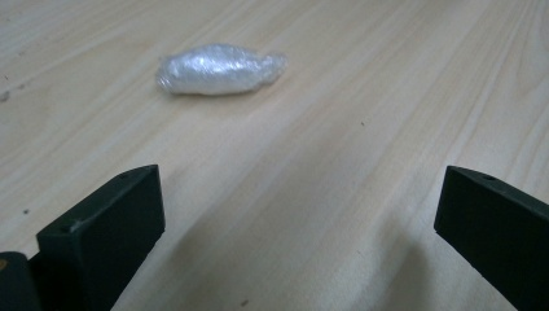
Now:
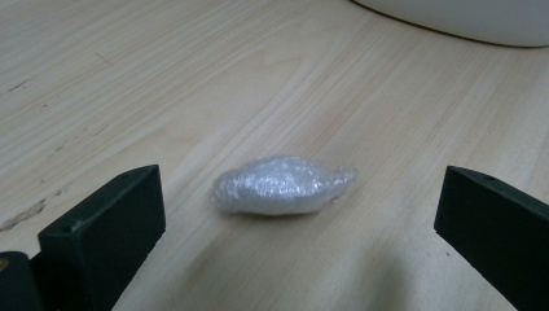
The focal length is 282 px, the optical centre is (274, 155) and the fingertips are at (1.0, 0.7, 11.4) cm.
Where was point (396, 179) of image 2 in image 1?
[326, 70]
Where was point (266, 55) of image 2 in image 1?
out of view
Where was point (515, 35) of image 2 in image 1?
out of view
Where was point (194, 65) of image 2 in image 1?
out of view
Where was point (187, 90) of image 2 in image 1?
[143, 4]
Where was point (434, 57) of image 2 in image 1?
out of view
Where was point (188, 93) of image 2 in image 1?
[144, 8]
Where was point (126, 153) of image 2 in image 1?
[84, 56]
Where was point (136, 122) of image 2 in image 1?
[95, 31]
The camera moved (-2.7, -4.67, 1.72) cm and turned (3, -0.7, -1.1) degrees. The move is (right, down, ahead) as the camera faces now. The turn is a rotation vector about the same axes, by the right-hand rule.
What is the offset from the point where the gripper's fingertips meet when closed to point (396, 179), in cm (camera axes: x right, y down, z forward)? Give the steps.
Match in image 1: (326, 70)
Lens distortion: small
Corrected for the turn = (326, 70) rotated by (-3, 0.7, 1.1) degrees = (330, 87)
Shift in y = 87 - 179 = -92 px
Pixels from centre = 87 - 155 = -68 px
Depth = (focal length * move down - pixels from centre * move ahead) / shift = (282 * (-4.67) - (-68) * 1.72) / (-92) = (-1316.94 - (-116.96)) / (-92) = -1199.98 / (-92) = 13.0 cm
Right of the camera = (x - centre x) * depth / focal length = (396 - 274) * 13.0 / 282 = 5.6 cm
Down from the camera = (y - centre y) * depth / focal length = (179 - 155) * 13.0 / 282 = 1.1 cm
Offset = (right, down, depth) - fingertips = (5.6, 1.1, 13.0) - (1.0, 0.7, 11.4) = (4.6, 0.4, 1.6) cm
Between the fingers? maybe
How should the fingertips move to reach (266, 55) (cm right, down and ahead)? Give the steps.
Match in image 1: out of view, so can't triangulate
Depth by eye: about 17.3 cm
Right of the camera = (x - centre x) * depth / focal length = (266 - 274) * 17.3 / 282 = -0.5 cm
Down from the camera = (y - centre y) * depth / focal length = (55 - 155) * 17.3 / 282 = -6.1 cm
Offset = (right, down, depth) - fingertips = (-0.5, -6.1, 17.3) - (1.0, 0.7, 11.4) = (-1.5, -6.8, 5.9) cm
Between the fingers? no
